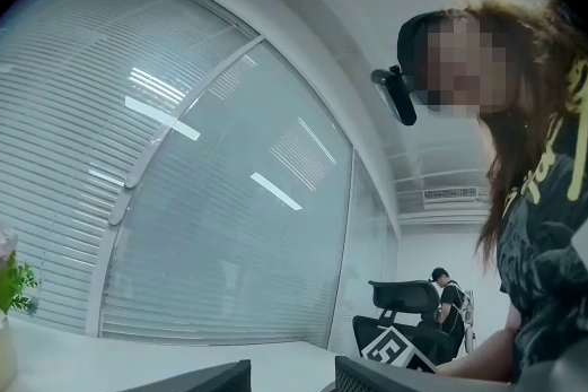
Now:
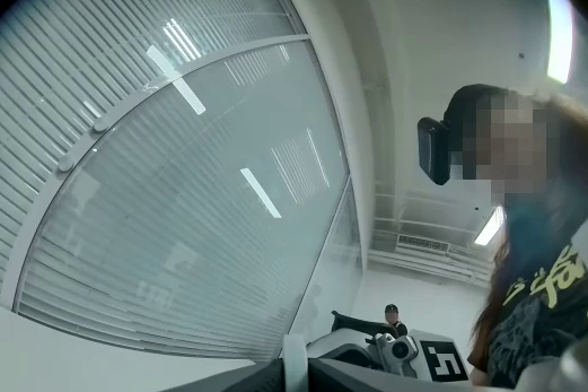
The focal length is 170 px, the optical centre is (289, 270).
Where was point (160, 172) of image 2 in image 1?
[188, 202]
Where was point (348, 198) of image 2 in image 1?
[359, 169]
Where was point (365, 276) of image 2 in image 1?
[400, 243]
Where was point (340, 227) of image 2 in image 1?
[360, 200]
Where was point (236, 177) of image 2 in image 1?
[249, 185]
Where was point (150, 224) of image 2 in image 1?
[193, 245]
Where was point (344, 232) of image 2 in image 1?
[367, 204]
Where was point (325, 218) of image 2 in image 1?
[342, 196]
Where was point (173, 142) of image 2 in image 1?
[189, 176]
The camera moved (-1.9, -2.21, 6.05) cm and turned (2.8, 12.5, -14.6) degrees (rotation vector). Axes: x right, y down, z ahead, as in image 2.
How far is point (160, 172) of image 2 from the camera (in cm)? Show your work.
Same point in image 1: (188, 202)
Lens distortion: too large to triangulate
Depth by eye ≈ 31.1 cm
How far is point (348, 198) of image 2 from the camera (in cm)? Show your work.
Same point in image 1: (359, 169)
Lens distortion: too large to triangulate
Depth by eye ≈ 148.0 cm
